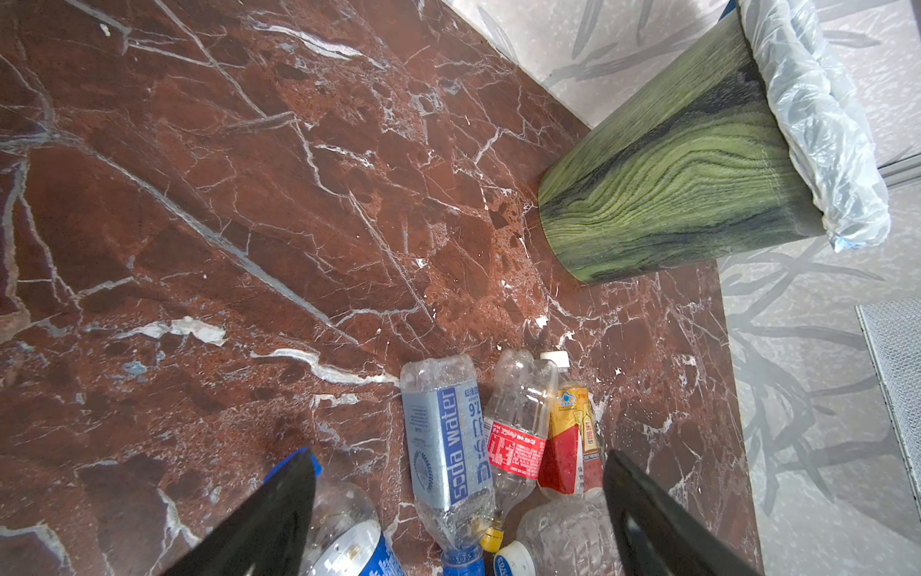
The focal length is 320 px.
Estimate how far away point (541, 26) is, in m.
0.493
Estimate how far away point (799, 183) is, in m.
0.249
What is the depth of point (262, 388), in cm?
23.5
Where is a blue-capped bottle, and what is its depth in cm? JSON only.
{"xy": [442, 411], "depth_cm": 24.5}
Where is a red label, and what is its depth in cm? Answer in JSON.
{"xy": [516, 449], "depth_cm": 27.6}
